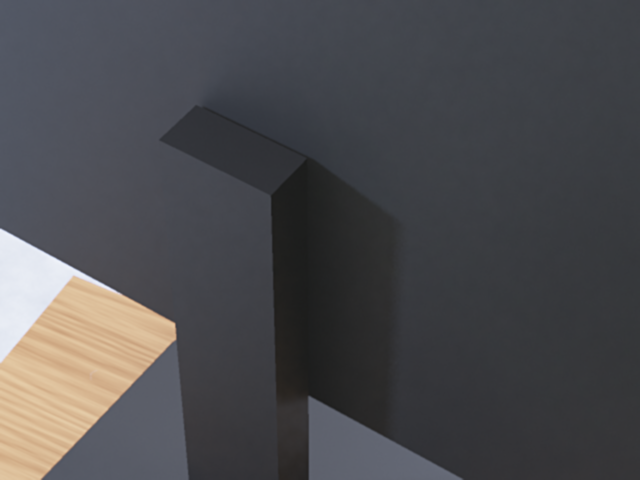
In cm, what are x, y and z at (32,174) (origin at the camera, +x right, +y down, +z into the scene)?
(-13.5, -3.1, 85.7)

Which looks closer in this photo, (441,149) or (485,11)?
(485,11)

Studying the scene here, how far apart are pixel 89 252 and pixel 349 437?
18.5 cm

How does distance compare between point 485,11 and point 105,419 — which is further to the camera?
point 105,419

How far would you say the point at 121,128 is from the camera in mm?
789

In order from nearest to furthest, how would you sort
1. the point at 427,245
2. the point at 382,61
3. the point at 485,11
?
the point at 485,11 < the point at 382,61 < the point at 427,245

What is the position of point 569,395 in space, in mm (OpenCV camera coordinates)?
(99, 62, 722)

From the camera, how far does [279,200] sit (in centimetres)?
71.7

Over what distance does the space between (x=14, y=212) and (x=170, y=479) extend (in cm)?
16.5

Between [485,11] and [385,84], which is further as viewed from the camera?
[385,84]

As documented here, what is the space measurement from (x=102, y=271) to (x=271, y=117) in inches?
7.36

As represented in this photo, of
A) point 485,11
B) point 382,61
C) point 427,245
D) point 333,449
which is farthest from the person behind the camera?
point 333,449

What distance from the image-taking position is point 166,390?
0.986m

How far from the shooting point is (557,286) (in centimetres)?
68.5

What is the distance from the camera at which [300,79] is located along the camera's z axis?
2.286ft

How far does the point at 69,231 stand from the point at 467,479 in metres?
0.225

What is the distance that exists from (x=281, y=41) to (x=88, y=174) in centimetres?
17.2

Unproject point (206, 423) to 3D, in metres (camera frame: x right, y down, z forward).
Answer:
(-0.053, 0.086, 0.853)

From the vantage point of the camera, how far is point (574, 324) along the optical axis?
69.3 cm

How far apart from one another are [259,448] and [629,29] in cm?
32.8

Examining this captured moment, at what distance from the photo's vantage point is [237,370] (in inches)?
31.75

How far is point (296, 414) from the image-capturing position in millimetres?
831

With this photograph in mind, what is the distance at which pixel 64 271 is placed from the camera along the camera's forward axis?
2.214 metres
